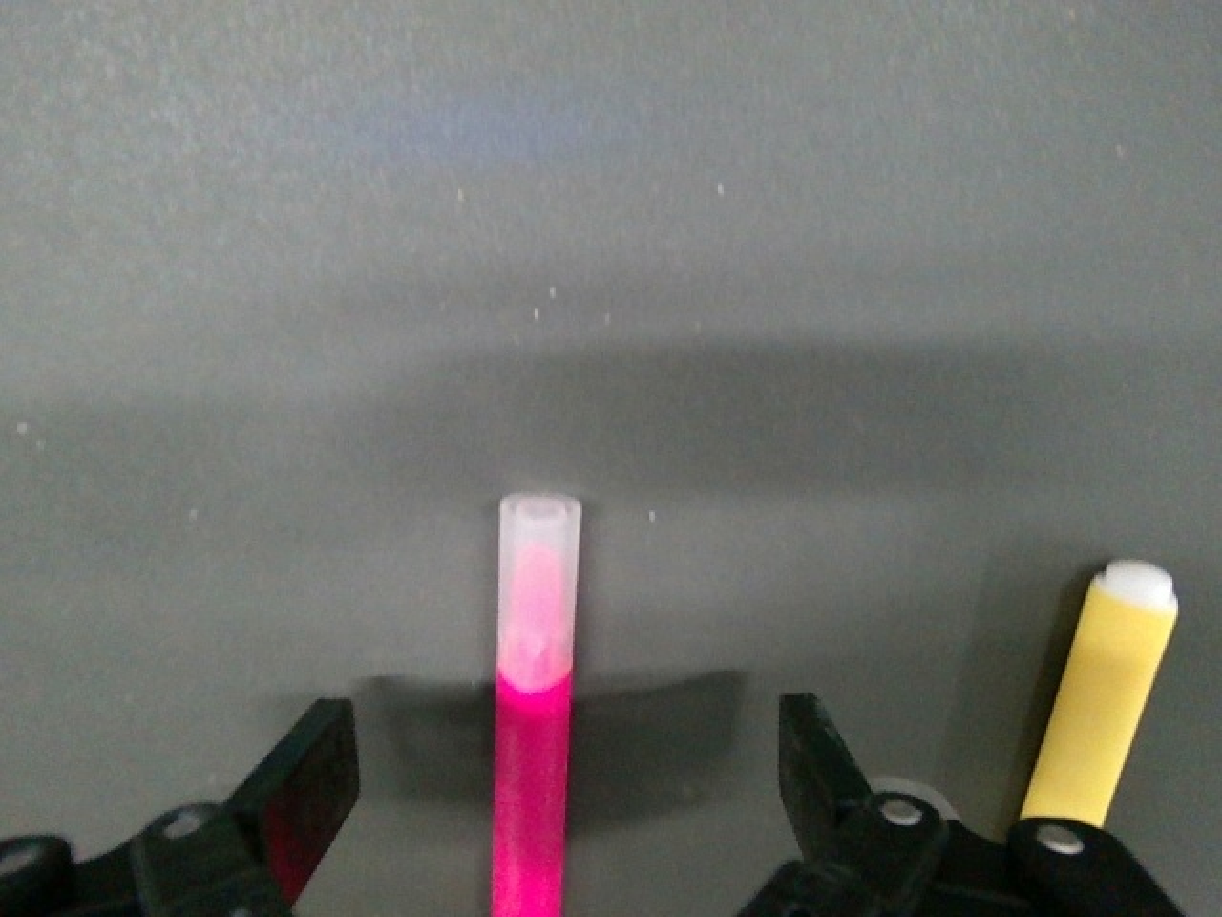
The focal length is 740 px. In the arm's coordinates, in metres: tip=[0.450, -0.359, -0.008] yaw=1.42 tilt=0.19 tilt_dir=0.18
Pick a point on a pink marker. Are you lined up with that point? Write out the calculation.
Pink marker: pixel (531, 765)
Going straight down, the gripper lands at: (570, 746)
Offset right in the image ≈ -0.008 m
Offset up in the image ≈ 0.000 m
Image right, in the arm's axes = (cos(yaw), sin(yaw)) = (cos(1.42), sin(1.42)) = (0.150, 0.989)
Image up, in the arm's axes = (-sin(yaw), cos(yaw)) = (-0.989, 0.150)
Move = offset right · image right + offset up · image up = -0.008 · (0.150, 0.989) + 0.000 · (-0.989, 0.150) = (-0.001, -0.008) m
Target = tip + move = (0.450, -0.359) + (-0.001, -0.008) = (0.449, -0.367) m
Length of the move = √((-0.001)² + (-0.008)²) = 0.008 m
Lined up (within 0.02 m)? 0.008 < 0.02, so yes
